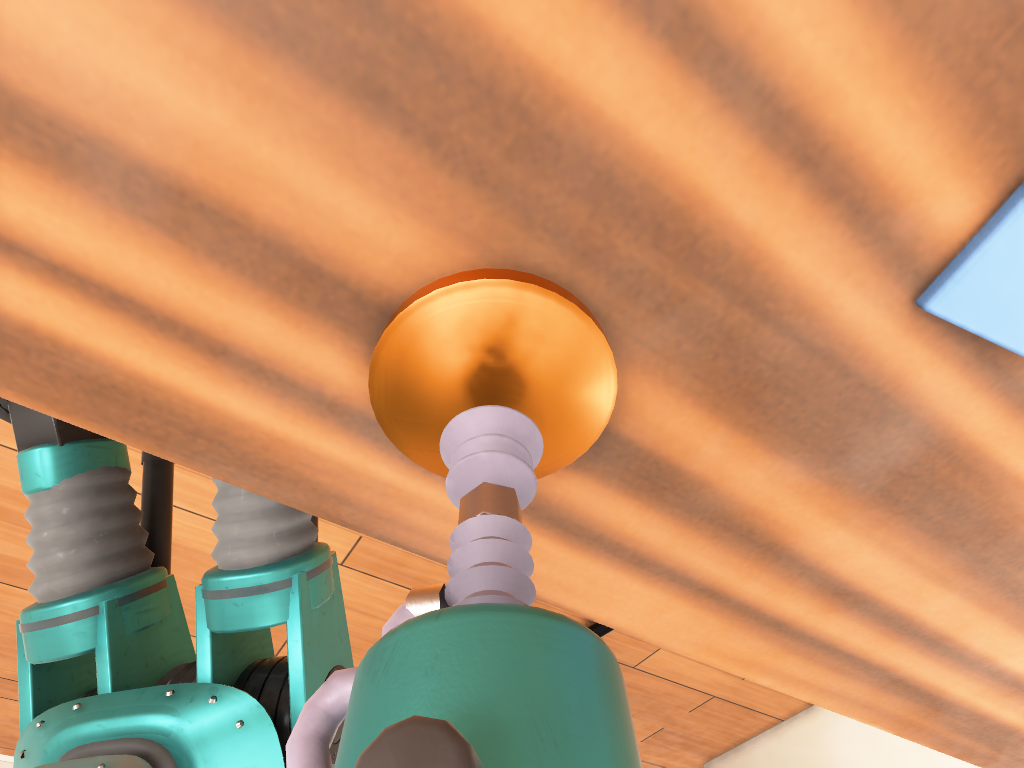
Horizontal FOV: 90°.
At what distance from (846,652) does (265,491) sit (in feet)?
0.810

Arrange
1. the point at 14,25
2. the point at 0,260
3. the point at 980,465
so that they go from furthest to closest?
the point at 980,465 > the point at 0,260 > the point at 14,25

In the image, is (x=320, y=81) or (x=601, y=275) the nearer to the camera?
(x=320, y=81)

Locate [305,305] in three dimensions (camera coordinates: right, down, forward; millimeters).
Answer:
(-52, -20, 129)

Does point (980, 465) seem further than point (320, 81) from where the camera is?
Yes

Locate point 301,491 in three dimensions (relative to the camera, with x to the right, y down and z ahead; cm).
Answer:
(-6.7, 3.4, 16.3)

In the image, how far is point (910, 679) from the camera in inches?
9.40

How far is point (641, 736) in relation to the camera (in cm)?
192.7

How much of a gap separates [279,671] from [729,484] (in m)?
0.484

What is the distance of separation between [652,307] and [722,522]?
0.089 metres

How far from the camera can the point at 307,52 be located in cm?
10.0

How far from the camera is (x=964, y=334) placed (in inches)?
5.46

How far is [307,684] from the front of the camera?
1.463 feet

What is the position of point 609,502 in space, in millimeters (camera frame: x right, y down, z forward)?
(32, 39, 170)

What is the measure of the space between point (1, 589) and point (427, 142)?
192.5cm

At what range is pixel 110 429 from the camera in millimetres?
148

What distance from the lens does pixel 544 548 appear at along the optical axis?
0.182 meters

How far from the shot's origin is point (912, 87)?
0.106 m

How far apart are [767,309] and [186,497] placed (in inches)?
54.23

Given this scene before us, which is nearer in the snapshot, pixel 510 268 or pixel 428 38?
pixel 428 38

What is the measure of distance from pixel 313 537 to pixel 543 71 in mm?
501

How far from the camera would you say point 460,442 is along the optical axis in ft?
0.386

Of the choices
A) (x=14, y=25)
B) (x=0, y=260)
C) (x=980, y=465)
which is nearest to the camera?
(x=14, y=25)
